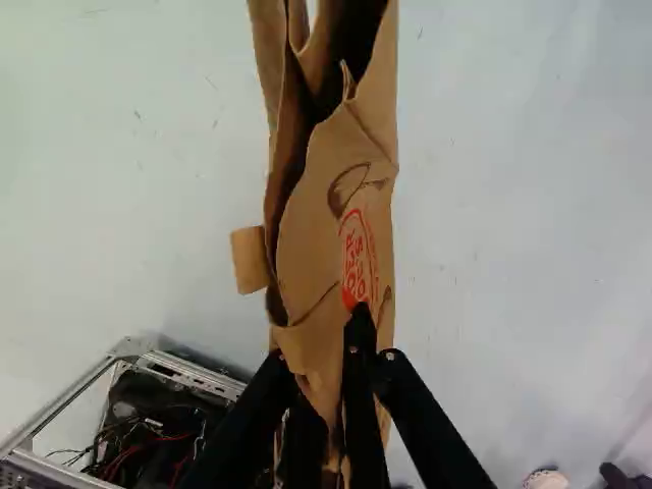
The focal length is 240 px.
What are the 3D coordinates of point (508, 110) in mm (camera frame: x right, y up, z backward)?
(351, 293, -486)

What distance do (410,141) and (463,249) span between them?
272 millimetres

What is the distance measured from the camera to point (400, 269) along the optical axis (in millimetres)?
575

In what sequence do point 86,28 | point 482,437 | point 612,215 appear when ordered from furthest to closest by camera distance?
1. point 482,437
2. point 612,215
3. point 86,28

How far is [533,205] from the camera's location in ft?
1.779

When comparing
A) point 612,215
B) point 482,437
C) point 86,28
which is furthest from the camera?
point 482,437

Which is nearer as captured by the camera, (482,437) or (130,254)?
(130,254)

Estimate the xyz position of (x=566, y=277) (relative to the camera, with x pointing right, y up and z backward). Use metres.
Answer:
(0.575, -0.057, -0.596)

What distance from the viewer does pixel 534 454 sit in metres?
0.765

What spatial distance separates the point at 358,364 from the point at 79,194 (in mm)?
695

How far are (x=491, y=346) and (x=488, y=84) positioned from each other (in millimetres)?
617

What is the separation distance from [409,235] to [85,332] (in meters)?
0.821

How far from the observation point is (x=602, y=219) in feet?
1.830

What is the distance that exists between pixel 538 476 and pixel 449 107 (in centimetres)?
116.1

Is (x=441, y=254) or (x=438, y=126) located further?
(x=441, y=254)

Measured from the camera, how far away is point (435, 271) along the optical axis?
0.579 m

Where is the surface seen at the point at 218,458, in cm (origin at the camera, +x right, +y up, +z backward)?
(-4.0, -7.0, -8.2)

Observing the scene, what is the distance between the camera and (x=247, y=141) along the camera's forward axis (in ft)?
1.595

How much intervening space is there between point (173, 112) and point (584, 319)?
1.090m

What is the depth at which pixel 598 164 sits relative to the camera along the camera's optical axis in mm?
522

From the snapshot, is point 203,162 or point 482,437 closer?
point 203,162

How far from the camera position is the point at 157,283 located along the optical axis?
0.562 m

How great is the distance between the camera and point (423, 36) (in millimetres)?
445
